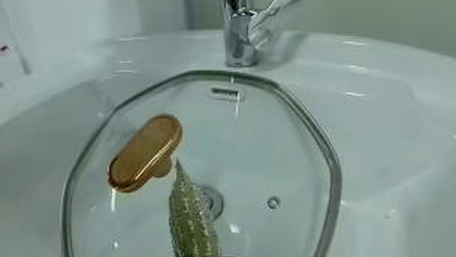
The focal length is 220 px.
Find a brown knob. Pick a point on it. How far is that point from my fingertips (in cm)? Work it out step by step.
Where the fingertips would meet: at (190, 255), depth: about 10.7 cm
Brown knob: at (141, 160), depth: about 17.1 cm
Forward = object depth - fingertip depth = 17.1 - 10.7 = 6.4 cm
Right of the fingertips: about -4.2 cm
Down from the fingertips: about -4.4 cm
Straight-line distance = sqrt(forward^2 + right^2 + down^2) = sqrt(6.4^2 + (-4.2)^2 + (-4.4)^2) = 8.8 cm
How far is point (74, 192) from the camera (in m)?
0.270
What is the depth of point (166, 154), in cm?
17.4
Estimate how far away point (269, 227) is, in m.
0.262
